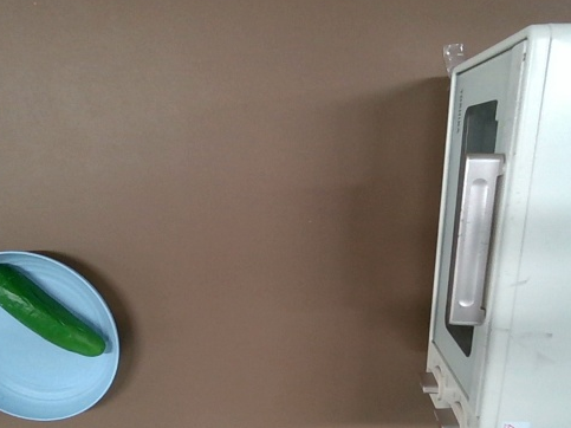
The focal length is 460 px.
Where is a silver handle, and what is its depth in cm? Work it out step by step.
Location: (482, 170)
Endpoints: (464, 324), (485, 155)
Span in pixels = √((485 - 464)² + (324 - 155)²) = 170 px
Physical span ≈ 13.2 cm
Depth = focal length × physical span / span in pixels = 460 × 13.2 / 170 = 35.7 cm
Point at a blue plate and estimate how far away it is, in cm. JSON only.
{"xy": [28, 377], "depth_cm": 59.8}
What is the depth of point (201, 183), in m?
0.527
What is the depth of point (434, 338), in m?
0.534
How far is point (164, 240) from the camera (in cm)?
54.6
